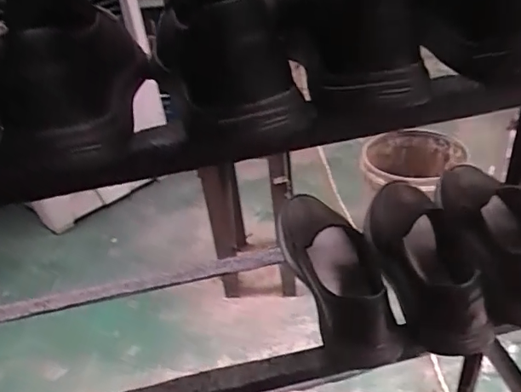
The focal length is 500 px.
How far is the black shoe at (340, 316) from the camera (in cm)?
59.8
